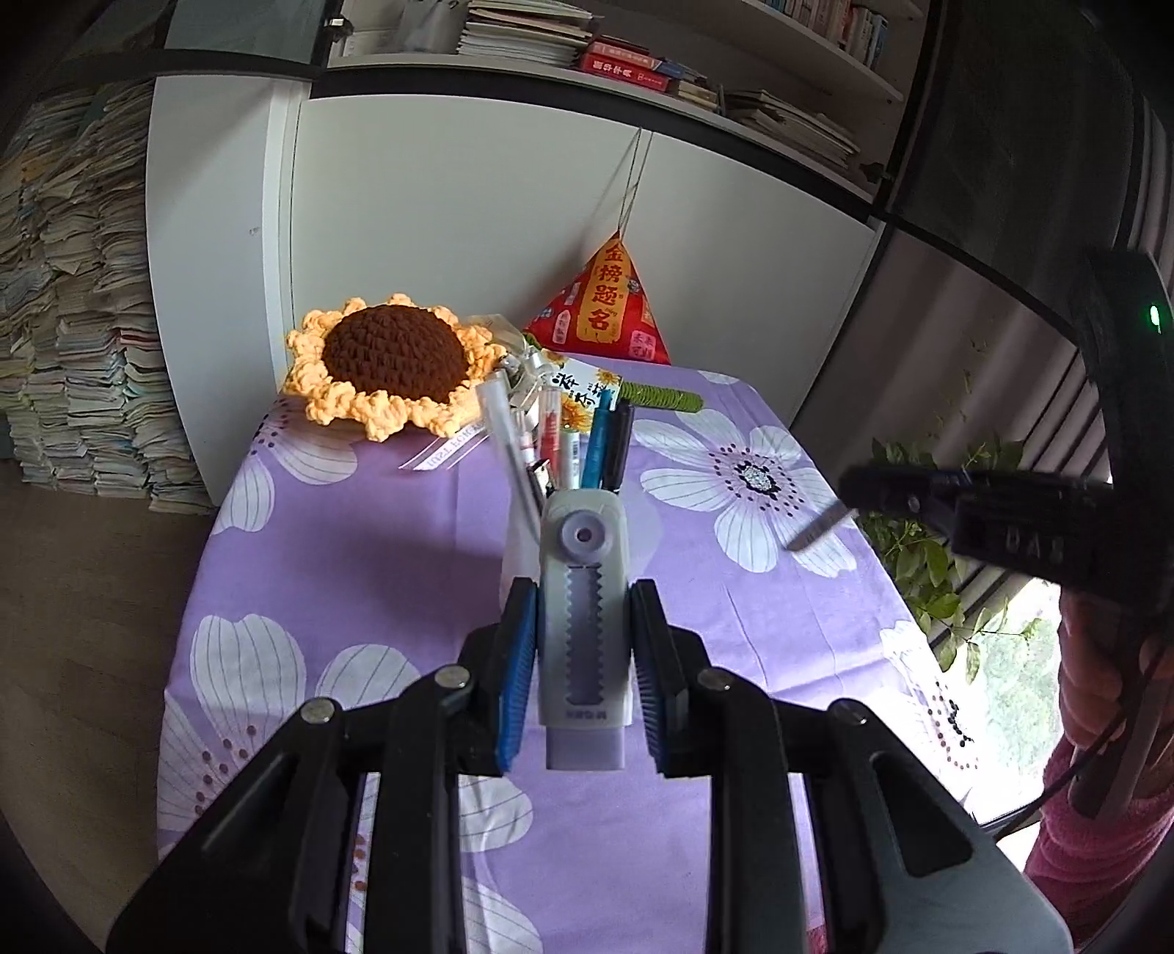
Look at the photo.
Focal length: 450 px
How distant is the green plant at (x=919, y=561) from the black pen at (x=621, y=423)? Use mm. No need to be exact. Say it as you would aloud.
six hundred ninety-three millimetres
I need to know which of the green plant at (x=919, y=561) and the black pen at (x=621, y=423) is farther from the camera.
the green plant
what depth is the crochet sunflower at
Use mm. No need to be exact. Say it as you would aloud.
three hundred twenty-five millimetres
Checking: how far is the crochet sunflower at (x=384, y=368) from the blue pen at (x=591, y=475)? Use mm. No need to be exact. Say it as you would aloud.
two hundred six millimetres
